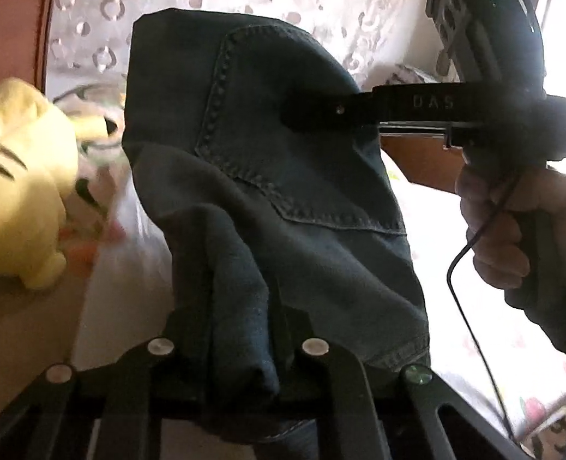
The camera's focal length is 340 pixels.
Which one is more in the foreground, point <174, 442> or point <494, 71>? Point <494, 71>.
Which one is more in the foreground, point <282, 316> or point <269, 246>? Point <282, 316>.
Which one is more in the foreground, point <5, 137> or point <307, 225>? Point <307, 225>.
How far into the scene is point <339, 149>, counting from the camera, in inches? Around 7.0 inches.
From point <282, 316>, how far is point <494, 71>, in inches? Around 6.2 inches.
